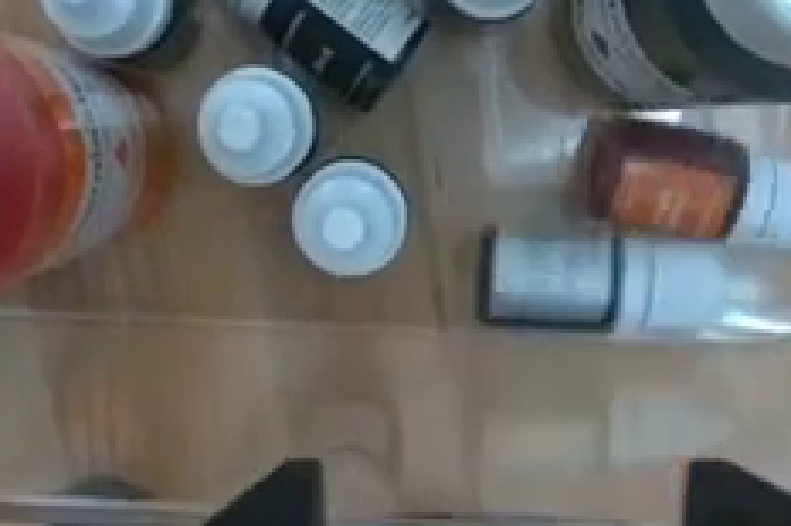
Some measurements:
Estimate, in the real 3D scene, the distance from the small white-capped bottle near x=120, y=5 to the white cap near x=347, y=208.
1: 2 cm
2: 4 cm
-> 2
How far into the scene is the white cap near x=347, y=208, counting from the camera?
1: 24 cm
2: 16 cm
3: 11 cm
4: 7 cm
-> 2
